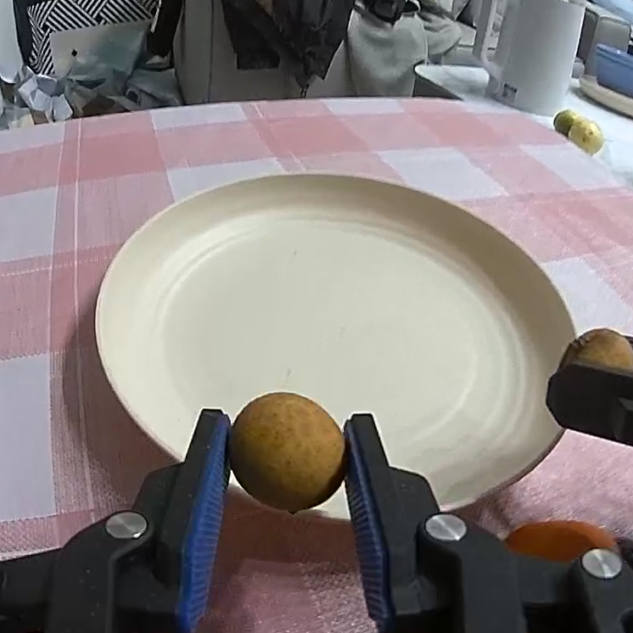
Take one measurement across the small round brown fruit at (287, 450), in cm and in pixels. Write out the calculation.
True size ≈ 2.7 cm
Opposite edges: (287, 392), (287, 512)
Size in pixels = 512 - 392 = 120 px
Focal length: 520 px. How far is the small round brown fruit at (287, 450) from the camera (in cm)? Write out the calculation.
Distance = focal length · true size / size in pixels = 520 · 2.7 / 120 = 11.7 cm
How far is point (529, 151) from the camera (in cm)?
40.8
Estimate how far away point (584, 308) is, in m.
0.250
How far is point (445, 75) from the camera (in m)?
0.880
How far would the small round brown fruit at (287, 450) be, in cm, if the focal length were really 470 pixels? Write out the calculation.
Distance = focal length · true size / size in pixels = 470 · 2.7 / 120 = 10.6 cm
